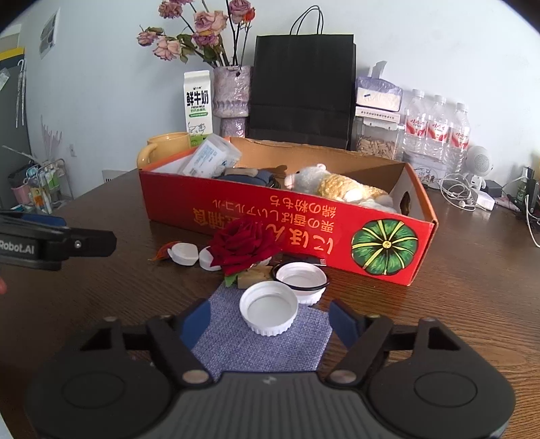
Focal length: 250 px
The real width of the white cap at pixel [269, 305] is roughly 40 mm.
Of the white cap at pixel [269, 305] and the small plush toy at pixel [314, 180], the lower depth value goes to the white cap.
